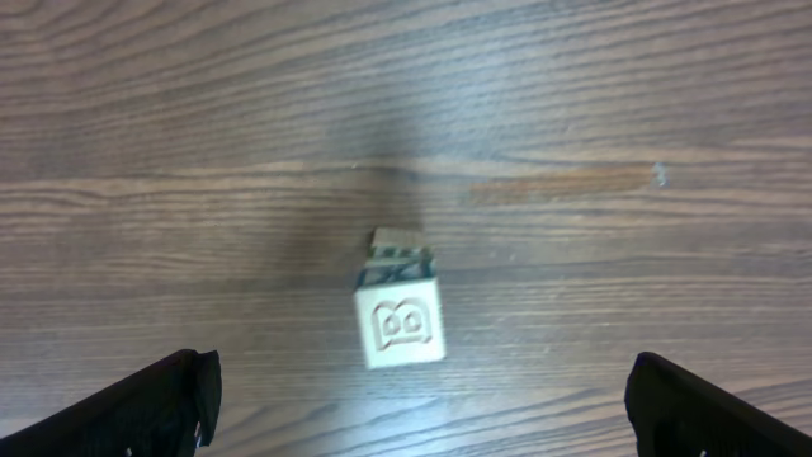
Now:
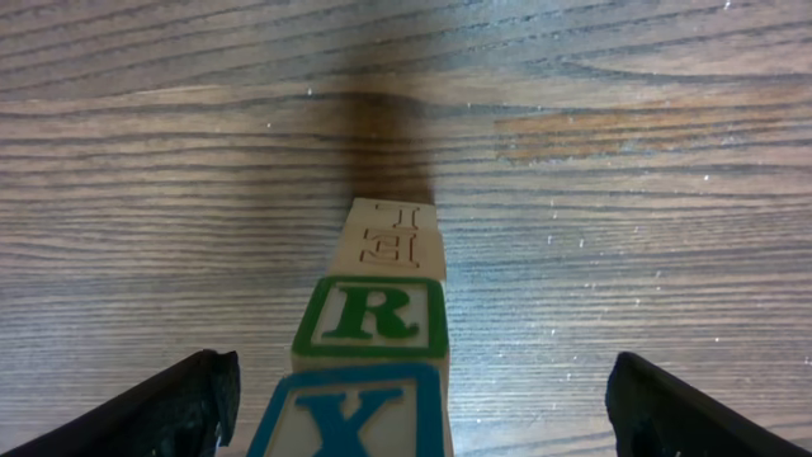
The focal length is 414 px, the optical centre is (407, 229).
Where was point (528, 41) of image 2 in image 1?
[472, 142]
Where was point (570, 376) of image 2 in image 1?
[515, 354]
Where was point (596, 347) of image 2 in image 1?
[530, 331]
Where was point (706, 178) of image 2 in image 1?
[578, 217]
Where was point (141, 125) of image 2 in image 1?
[253, 183]
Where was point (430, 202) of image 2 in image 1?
[420, 231]
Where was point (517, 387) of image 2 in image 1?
[480, 364]
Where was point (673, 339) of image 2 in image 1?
[578, 325]
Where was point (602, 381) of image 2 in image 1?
[536, 358]
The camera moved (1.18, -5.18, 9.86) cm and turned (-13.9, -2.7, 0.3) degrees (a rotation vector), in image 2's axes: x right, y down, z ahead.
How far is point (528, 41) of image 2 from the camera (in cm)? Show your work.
Match in image 1: (472, 142)
Lens distortion: small
Corrected for the turn = (472, 142) rotated by (13.9, 2.7, -0.3) degrees = (498, 27)
Shift in x = 498 - 528 = -30 px
Pixels from centre = 498 - 407 = 91 px
Depth = (focal length × move right - pixels from centre × move ahead) / shift = (414 × 1.18 - 91 × 9.86) / (-30) = (488.52 - 897.26) / (-30) = -408.74 / (-30) = 13.6 cm
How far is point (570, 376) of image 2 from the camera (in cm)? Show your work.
Match in image 1: (515, 354)
Lens distortion: small
Corrected for the turn = (515, 354) rotated by (13.9, 2.7, -0.3) degrees = (532, 250)
Shift in y = 250 - 376 = -126 px
Pixels from centre = 250 - 229 = 21 px
Depth = (focal length × move down - pixels from centre × move ahead) / shift = (414 × (-5.18) - 21 × 9.86) / (-126) = (-2144.52 - 207.06) / (-126) = -2351.58 / (-126) = 18.7 cm
